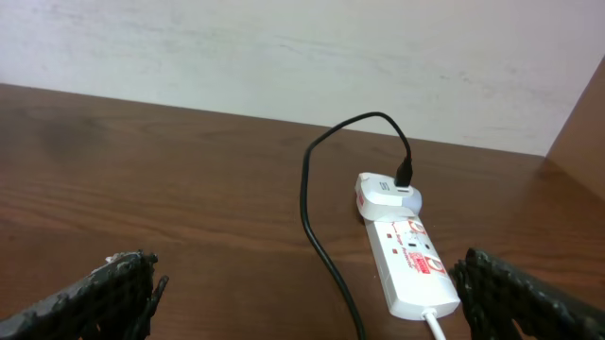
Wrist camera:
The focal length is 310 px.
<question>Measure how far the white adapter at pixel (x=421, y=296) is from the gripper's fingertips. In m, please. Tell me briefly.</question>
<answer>Close to 0.211 m.</answer>
